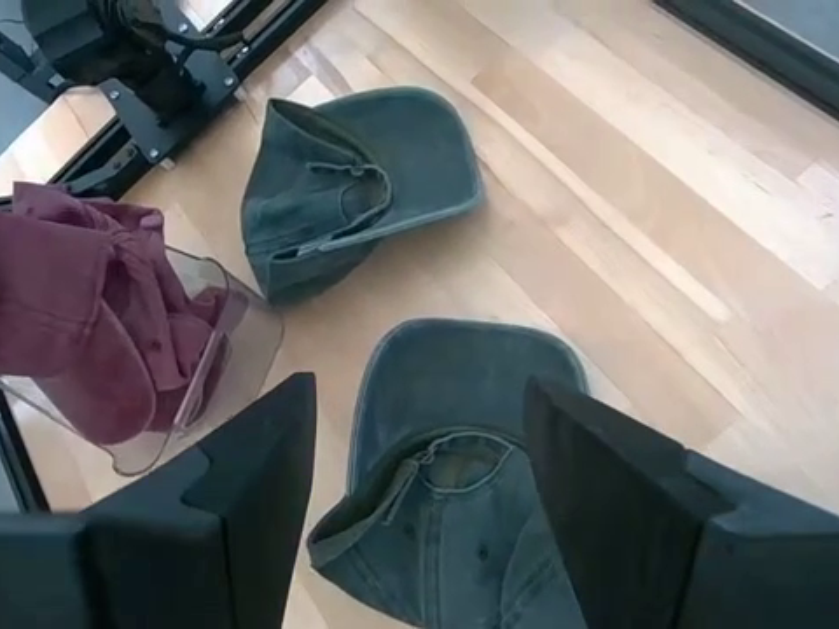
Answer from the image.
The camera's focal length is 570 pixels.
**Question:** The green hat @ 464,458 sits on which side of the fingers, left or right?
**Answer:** right

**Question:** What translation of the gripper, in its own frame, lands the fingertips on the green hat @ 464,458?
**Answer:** 5.6 cm to the right / 18.2 cm down / 24.6 cm forward

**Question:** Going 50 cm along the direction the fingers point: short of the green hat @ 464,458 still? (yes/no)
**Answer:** no

